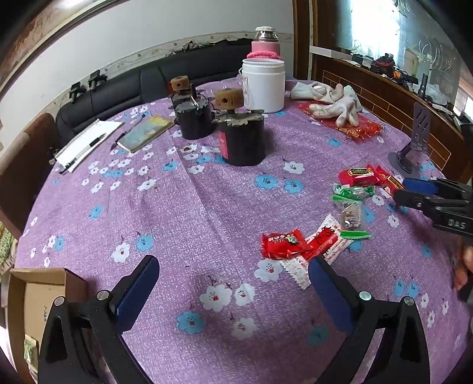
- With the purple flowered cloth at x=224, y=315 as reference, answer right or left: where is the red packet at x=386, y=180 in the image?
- right
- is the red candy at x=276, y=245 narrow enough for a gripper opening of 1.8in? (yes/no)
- yes
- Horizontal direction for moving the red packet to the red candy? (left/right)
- left
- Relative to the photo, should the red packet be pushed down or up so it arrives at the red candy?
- down
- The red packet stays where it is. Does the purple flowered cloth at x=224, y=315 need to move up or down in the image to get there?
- up
